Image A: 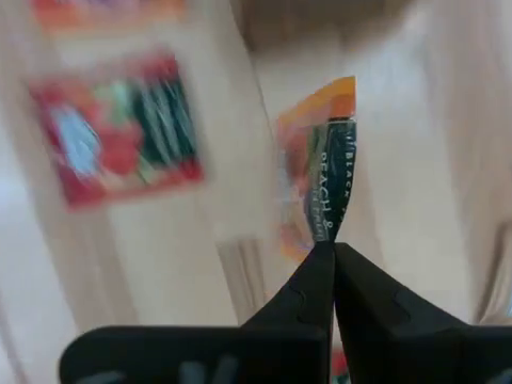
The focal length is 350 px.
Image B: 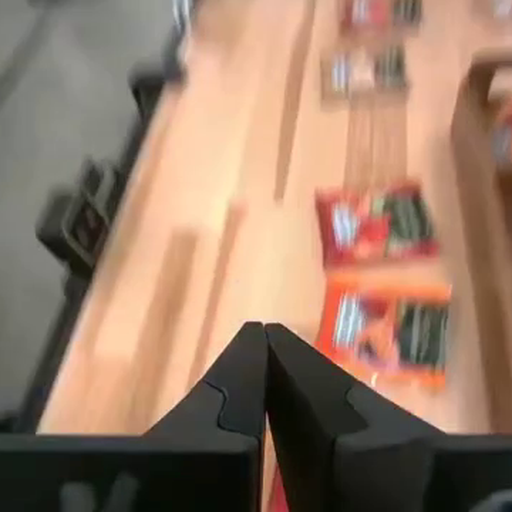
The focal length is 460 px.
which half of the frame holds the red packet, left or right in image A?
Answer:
Left.
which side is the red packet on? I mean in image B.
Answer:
Right.
